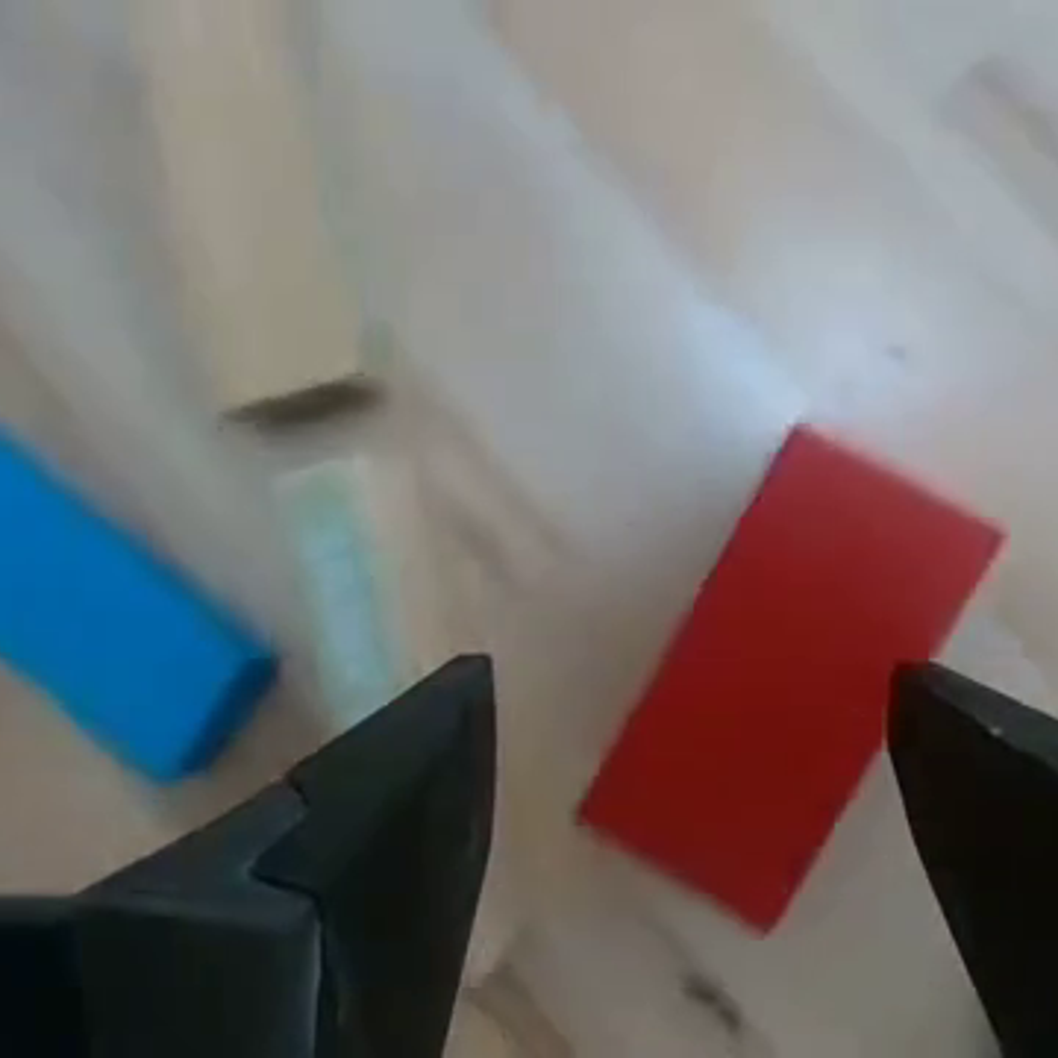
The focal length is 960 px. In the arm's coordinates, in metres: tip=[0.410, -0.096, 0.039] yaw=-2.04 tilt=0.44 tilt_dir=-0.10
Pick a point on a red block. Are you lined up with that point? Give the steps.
Red block: at (792, 674)
Where the gripper would land: (714, 683)
Gap right in the picture ~ 0.010 m
Gap up in the picture ~ 0.001 m
Picture right, in the arm's axes = (cos(yaw), sin(yaw)) = (cos(-2.04), sin(-2.04)) = (-0.452, -0.892)
Picture up, in the arm's axes = (-sin(yaw), cos(yaw)) = (0.892, -0.452)
Move = gap right * picture right + gap up * picture up = 0.010 * (-0.452, -0.892) + 0.001 * (0.892, -0.452) = (-0.004, -0.009) m
Goal = tip + move = (0.410, -0.096) + (-0.004, -0.009) = (0.406, -0.105) m
Length of the move = sqrt((-0.004)**2 + (-0.009)**2) = 0.010 m
Lined up (within 0.02 m)? 0.010 < 0.02, so yes
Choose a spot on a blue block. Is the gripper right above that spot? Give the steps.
Blue block: at (48, 624)
Where the gripper would land: (714, 683)
Gap right in the picture ~ -0.108 m
Gap up in the picture ~ 0.006 m
Picture right, in the arm's axes = (cos(yaw), sin(yaw)) = (cos(-2.04), sin(-2.04)) = (-0.452, -0.892)
Picture up, in the arm's axes = (-sin(yaw), cos(yaw)) = (0.892, -0.452)
Move = gap right * picture right + gap up * picture up = -0.108 * (-0.452, -0.892) + 0.006 * (0.892, -0.452) = (0.054, 0.094) m
Goal = tip + move = (0.410, -0.096) + (0.054, 0.094) = (0.464, -0.002) m
Length of the move = sqrt(0.054**2 + 0.094**2) = 0.108 m
Lined up (within 0.02 m)? 0.108 >= 0.02, so no
